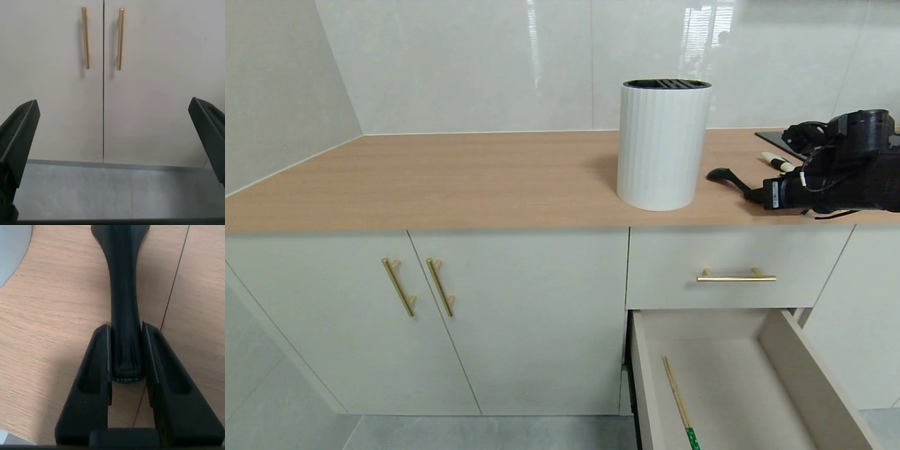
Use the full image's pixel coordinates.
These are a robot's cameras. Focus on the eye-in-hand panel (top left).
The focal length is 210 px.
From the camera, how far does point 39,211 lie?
0.771 metres

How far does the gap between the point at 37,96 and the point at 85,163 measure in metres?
0.438

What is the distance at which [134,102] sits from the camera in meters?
0.601

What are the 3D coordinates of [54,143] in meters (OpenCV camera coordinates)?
(-0.222, 0.119, 0.745)

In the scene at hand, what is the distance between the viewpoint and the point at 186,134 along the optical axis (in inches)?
27.24

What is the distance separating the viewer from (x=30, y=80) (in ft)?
1.829

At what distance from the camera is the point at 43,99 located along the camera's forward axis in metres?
0.601

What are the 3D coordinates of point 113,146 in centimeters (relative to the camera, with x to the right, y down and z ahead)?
(0.0, 12.6, 74.7)

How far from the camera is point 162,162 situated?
80.1cm

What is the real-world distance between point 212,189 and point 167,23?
72.2 centimetres

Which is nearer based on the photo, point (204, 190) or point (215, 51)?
point (215, 51)

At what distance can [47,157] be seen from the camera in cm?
80.0

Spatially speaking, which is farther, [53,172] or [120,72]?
[53,172]

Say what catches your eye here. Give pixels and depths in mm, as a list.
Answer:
- cabinet doors (163, 94): 580 mm

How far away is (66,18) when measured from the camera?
445mm

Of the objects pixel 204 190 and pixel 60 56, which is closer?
pixel 60 56

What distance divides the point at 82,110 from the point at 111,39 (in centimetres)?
24.4

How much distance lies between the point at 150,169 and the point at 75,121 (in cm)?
45.0
